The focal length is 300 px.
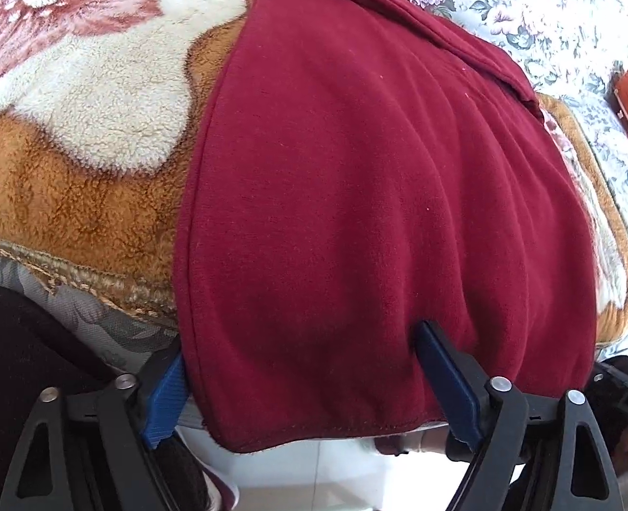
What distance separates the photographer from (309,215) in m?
0.107

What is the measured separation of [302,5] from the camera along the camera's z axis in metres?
0.158

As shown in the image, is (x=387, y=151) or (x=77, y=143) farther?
(x=387, y=151)

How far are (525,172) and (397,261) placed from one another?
0.509 ft

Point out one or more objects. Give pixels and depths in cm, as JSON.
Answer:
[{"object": "blanket", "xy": [76, 150], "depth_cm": 8.2}, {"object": "red cloth", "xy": [364, 198], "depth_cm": 11.3}]

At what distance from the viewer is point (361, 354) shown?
0.102 meters

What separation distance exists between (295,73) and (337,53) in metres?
0.038

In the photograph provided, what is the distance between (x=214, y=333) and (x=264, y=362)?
2.0cm

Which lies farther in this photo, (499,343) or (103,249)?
(499,343)

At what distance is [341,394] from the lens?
10.2 cm

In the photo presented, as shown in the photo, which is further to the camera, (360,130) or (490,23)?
(490,23)

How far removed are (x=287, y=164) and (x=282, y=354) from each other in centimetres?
7.0

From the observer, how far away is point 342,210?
11.0 cm

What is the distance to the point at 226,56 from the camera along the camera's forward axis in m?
0.125

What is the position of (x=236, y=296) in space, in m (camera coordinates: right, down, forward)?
(-0.025, 0.013, 0.093)

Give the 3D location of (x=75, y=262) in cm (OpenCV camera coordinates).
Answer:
(-8.9, 0.3, 8.5)

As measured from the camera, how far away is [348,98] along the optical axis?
0.418 ft

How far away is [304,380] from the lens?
10.0 centimetres
